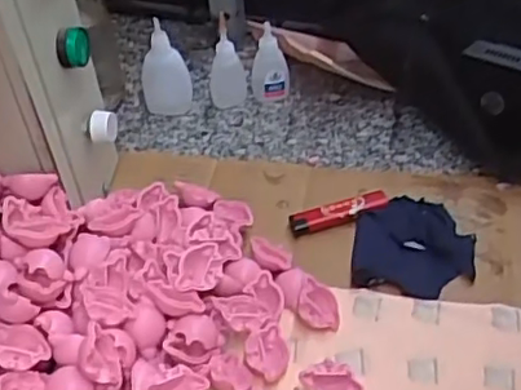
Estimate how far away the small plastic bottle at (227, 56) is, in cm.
68.9
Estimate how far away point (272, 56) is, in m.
0.677
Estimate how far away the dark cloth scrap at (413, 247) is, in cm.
53.3
